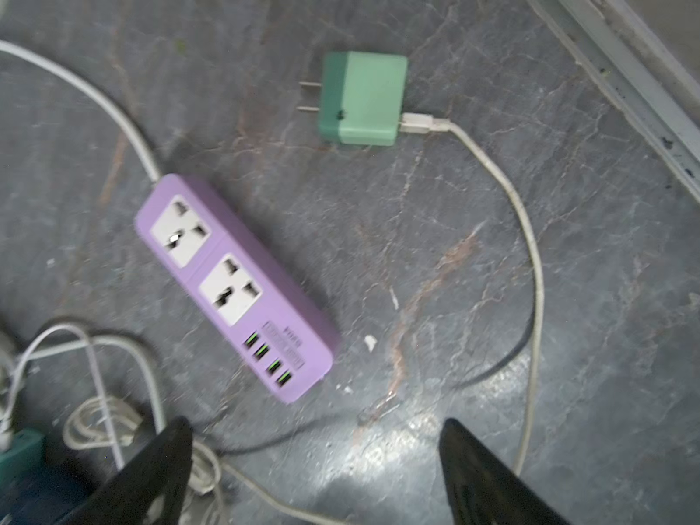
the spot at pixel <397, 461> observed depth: 219 millimeters
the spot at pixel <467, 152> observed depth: 188 millimeters
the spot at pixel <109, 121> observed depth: 214 millimeters
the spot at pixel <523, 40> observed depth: 177 millimeters
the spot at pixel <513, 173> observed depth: 186 millimeters
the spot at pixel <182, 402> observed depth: 237 millimeters
